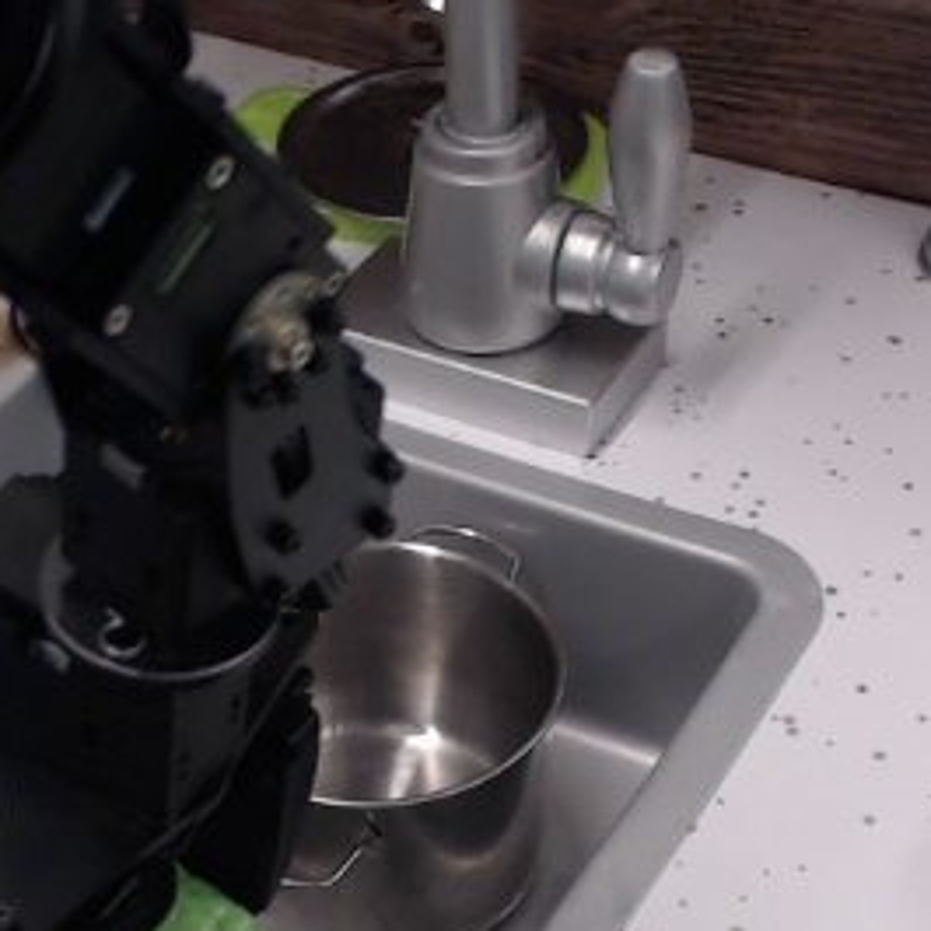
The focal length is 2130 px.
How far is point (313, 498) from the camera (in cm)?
32.9
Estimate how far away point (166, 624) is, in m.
0.337
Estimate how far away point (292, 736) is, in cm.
41.3
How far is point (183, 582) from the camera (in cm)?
33.0
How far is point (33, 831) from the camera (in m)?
0.371
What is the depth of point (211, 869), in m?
0.450
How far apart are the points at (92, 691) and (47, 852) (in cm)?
3.1
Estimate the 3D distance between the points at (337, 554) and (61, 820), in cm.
7.2
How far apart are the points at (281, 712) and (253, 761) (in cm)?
1.1
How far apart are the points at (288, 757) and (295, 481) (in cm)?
9.9
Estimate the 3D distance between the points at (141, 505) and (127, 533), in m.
0.008
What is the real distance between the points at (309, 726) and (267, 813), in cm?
2.2
